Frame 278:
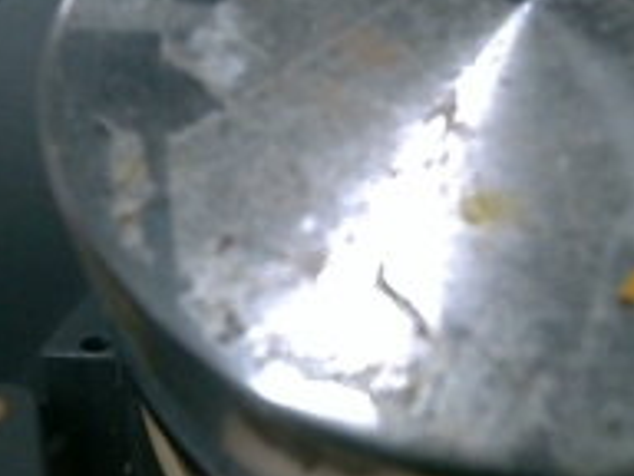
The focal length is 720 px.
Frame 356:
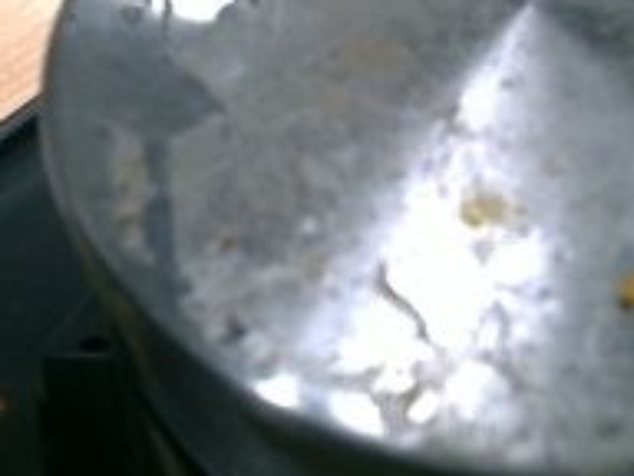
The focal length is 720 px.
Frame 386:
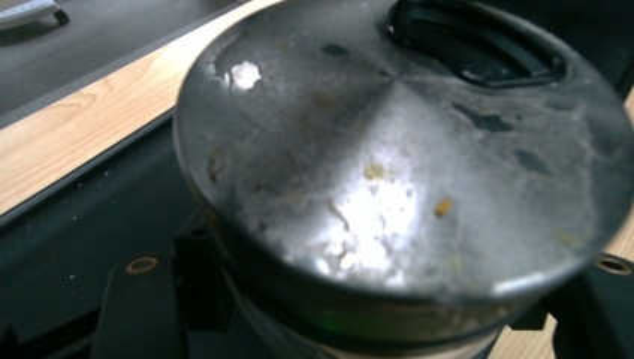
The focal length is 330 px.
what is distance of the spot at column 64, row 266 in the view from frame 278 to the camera around 21.1 centimetres
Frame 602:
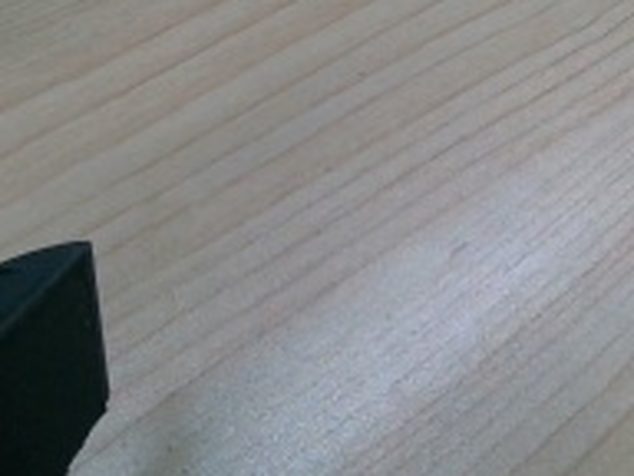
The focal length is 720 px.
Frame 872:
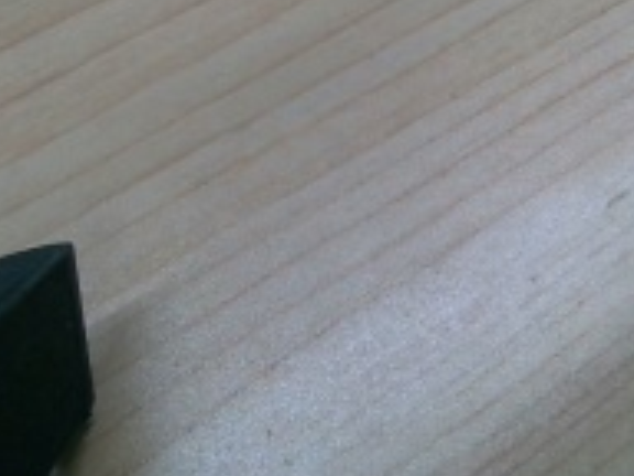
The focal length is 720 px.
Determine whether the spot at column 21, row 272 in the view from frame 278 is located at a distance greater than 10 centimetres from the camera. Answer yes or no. yes
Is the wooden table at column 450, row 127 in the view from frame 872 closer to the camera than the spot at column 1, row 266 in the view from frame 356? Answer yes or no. yes
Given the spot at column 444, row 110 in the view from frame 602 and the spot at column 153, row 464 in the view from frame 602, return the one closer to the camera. the spot at column 153, row 464 in the view from frame 602
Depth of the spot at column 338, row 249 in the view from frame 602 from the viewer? around 13.8 centimetres
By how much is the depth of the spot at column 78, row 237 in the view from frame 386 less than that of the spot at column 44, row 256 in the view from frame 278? 7.1 centimetres
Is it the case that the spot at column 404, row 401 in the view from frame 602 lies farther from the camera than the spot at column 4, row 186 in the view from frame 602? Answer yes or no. no
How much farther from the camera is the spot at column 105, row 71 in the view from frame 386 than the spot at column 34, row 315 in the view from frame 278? 120.6 centimetres
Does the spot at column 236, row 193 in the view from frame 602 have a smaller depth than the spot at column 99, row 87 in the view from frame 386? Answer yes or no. yes
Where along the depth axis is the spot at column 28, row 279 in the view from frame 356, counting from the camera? around 18.1 centimetres
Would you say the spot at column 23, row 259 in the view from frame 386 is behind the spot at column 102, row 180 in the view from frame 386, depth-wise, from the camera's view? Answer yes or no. no
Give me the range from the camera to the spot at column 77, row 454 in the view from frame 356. around 8.8 centimetres
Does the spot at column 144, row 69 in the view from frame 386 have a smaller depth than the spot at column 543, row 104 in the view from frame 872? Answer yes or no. no
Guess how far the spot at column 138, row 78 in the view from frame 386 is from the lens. around 21.7 centimetres
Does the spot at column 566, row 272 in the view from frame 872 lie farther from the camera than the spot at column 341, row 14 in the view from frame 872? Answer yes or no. no
